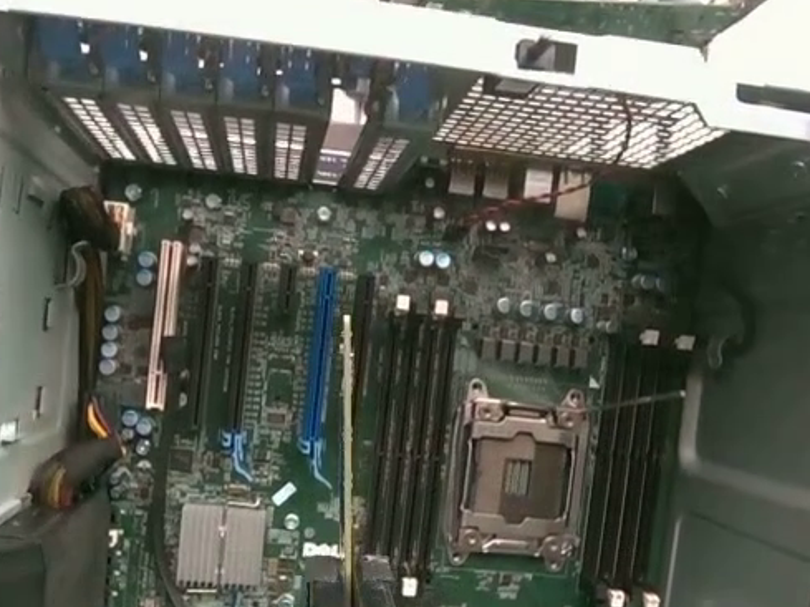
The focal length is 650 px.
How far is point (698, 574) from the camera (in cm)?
34.5
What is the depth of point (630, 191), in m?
0.35
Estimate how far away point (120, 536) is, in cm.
35.0
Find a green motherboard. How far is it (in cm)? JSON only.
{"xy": [506, 305], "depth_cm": 35.2}
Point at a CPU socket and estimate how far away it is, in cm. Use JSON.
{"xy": [515, 466], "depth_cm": 36.1}
